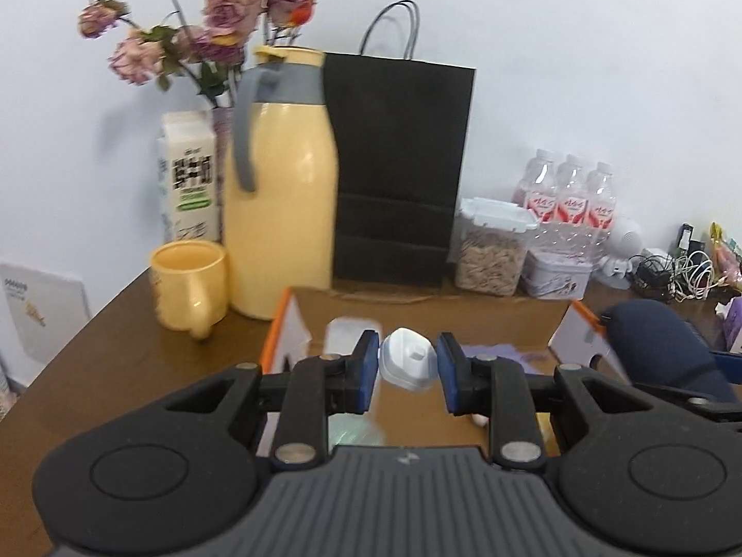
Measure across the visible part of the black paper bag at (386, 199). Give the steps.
Real size ≈ 32.8 cm
Opposite edges: (379, 281), (400, 60)
Size in the image = √((400 − 379)² + (281 − 60)²) = 222 px
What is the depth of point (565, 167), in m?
0.648
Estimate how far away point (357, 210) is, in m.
0.556
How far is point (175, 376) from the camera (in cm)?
31.3
